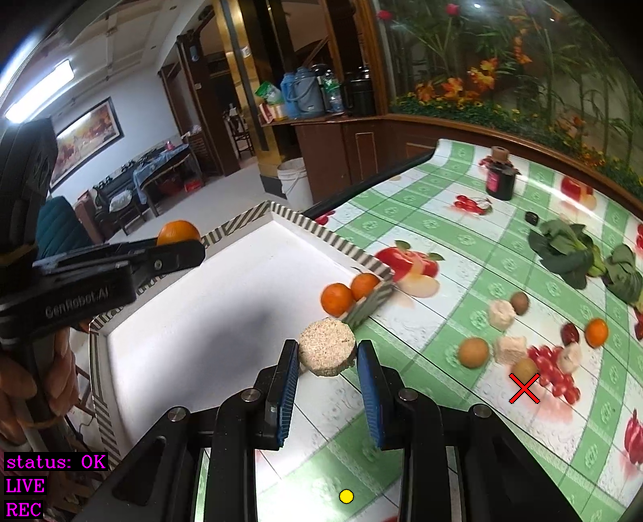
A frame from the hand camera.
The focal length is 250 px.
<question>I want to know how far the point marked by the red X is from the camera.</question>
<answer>149 millimetres</answer>
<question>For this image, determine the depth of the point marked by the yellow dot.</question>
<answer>129 millimetres</answer>
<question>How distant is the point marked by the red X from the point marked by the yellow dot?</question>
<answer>171 millimetres</answer>
